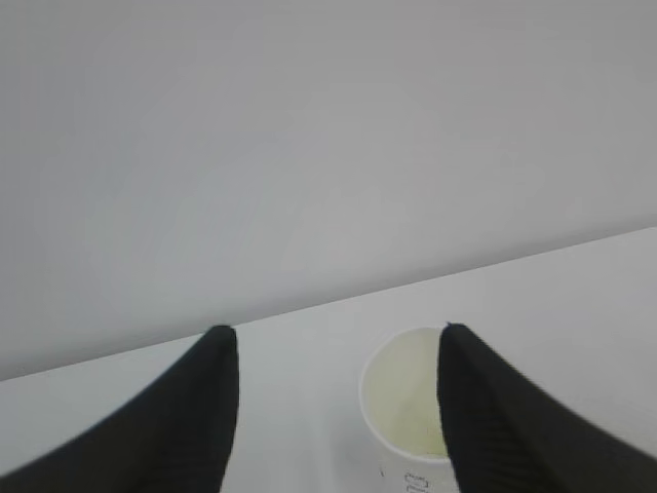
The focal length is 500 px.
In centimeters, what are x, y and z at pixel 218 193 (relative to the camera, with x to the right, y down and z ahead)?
(-9.4, -3.1, 43.0)

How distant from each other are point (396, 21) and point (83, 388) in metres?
0.399

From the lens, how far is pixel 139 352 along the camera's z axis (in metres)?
0.471

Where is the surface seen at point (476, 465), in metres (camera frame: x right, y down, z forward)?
(0.026, 0.042, 0.091)

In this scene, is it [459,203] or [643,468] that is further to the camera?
[459,203]

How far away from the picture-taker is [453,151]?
452 millimetres

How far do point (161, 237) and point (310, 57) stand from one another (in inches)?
7.92

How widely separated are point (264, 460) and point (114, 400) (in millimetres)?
150

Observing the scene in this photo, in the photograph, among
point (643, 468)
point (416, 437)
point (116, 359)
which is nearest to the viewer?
point (643, 468)

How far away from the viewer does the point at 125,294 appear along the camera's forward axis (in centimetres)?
47.0

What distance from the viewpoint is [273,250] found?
0.474 meters

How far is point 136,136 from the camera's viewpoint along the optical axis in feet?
1.275

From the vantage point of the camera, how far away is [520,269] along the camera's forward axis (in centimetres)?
50.0

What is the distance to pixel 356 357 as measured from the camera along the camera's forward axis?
43.2cm

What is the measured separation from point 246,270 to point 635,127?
1.268 feet

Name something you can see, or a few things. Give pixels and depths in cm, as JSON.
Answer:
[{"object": "cup", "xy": [406, 394], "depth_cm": 31.5}]

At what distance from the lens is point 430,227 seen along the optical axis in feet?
1.625
